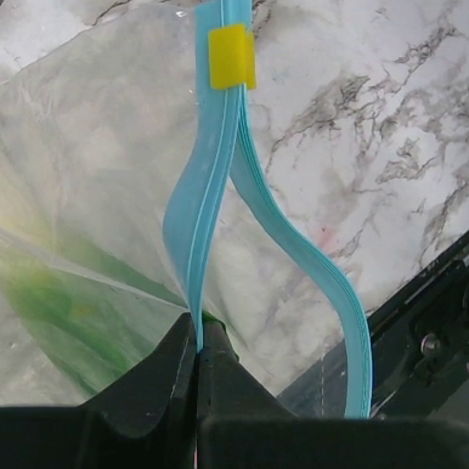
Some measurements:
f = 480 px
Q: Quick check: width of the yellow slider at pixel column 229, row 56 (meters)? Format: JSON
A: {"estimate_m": 0.01}
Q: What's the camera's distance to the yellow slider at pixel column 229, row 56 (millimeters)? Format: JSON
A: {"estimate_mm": 113}
